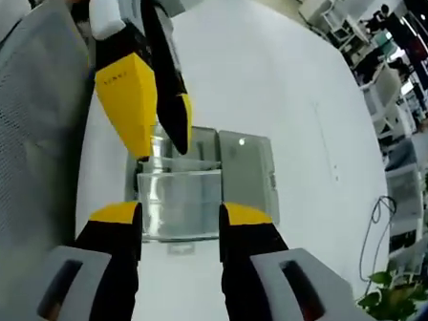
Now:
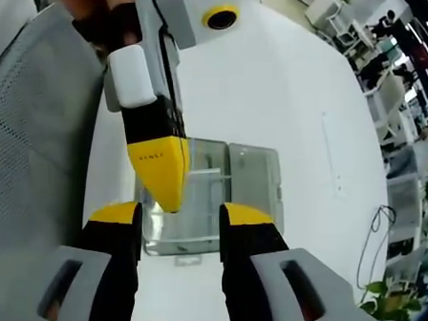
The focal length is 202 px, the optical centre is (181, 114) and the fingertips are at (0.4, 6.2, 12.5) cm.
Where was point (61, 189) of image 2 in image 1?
[56, 183]
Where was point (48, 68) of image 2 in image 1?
[43, 63]
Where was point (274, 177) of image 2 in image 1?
[267, 165]
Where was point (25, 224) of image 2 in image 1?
[20, 215]
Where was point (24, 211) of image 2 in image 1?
[19, 202]
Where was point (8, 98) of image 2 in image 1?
[5, 89]
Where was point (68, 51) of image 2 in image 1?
[62, 47]
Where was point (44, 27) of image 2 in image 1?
[38, 22]
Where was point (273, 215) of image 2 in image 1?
[268, 205]
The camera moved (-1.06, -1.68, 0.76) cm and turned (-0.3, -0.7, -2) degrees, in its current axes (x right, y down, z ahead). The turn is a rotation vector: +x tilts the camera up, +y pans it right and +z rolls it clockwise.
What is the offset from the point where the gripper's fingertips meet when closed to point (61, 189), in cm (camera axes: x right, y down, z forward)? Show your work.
In image 1: (56, 183)
Lens distortion: too large to triangulate
Depth ≈ 22.6 cm
Right of the camera ≈ -16.3 cm
Down from the camera ≈ 10.3 cm
Offset = (right, down, depth) - fingertips = (-16.3, 10.3, 22.6) - (0.4, 6.2, 12.5) = (-16.7, 4.1, 10.1) cm
If I closed now, would that point be between the fingertips? no
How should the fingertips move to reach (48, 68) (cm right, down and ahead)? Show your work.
In image 1: (43, 63)
Lens distortion: too large to triangulate
Depth ≈ 20.7 cm
Right of the camera ≈ -16.5 cm
Down from the camera ≈ -5.7 cm
Offset = (right, down, depth) - fingertips = (-16.5, -5.7, 20.7) - (0.4, 6.2, 12.5) = (-16.9, -11.9, 8.2) cm
If I closed now, would that point be between the fingertips? no
